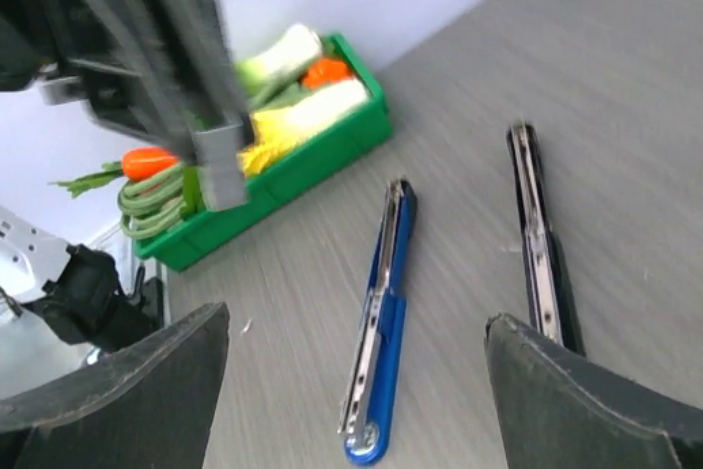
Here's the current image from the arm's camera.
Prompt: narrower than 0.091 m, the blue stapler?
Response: Yep.

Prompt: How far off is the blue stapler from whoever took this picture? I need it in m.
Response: 0.421 m.

